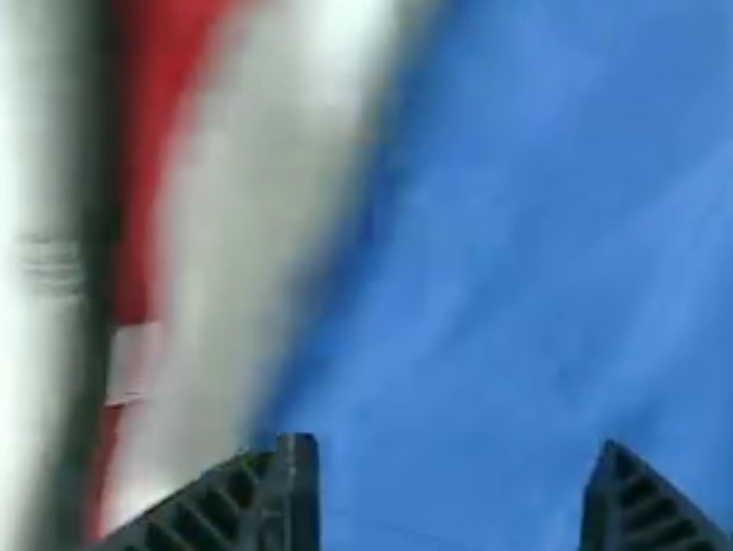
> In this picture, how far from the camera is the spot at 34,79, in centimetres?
22.5 centimetres, roughly.
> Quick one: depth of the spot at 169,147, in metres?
About 0.186 metres.
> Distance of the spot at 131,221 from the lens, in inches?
About 7.8 inches from the camera.
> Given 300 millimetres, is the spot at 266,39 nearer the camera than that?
Yes.
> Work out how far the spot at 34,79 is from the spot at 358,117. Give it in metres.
Estimated: 0.093 metres.
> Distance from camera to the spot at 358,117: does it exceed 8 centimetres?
Yes.
